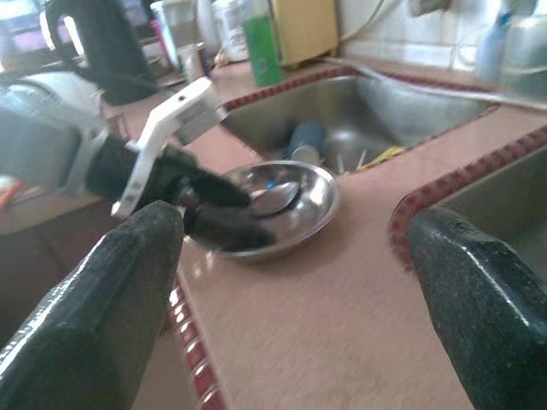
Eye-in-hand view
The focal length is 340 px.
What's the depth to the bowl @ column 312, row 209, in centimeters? 31.3
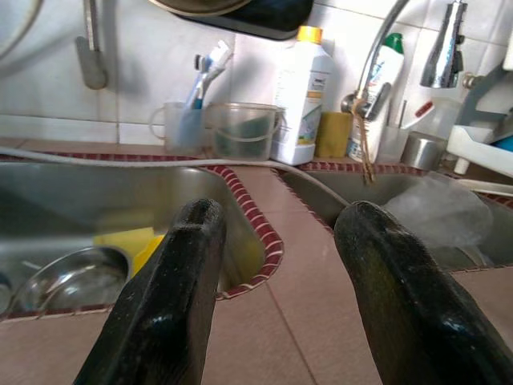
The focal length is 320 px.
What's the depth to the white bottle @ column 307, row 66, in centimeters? 50.2
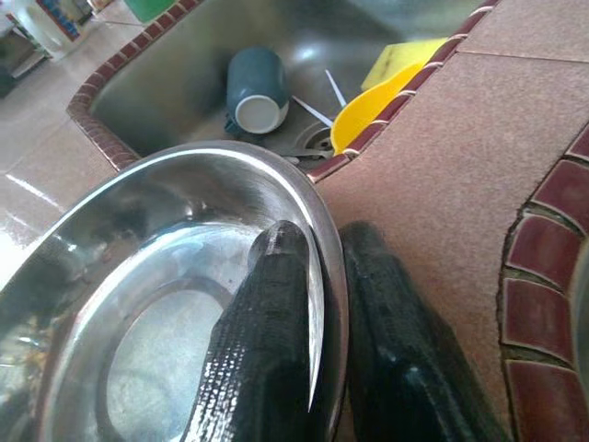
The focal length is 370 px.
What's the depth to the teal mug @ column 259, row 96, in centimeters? 42.1
